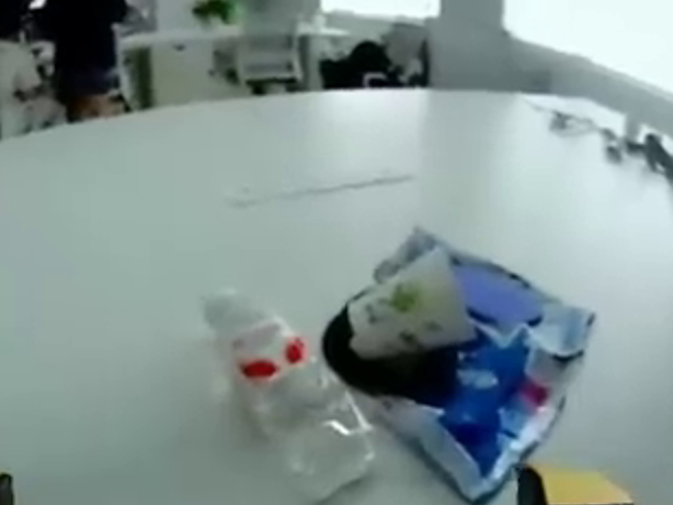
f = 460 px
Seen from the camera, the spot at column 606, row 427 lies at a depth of 12.5 inches.
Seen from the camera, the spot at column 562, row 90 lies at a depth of 96.4 inches.
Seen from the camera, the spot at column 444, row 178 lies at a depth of 29.0 inches.
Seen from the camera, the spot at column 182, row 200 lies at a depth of 23.5 inches.
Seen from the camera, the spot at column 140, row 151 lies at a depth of 30.0 inches.
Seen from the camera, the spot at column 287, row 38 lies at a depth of 126.8 inches.
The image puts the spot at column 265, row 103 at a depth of 42.2 inches.
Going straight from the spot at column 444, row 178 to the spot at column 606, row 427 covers 19.4 inches.
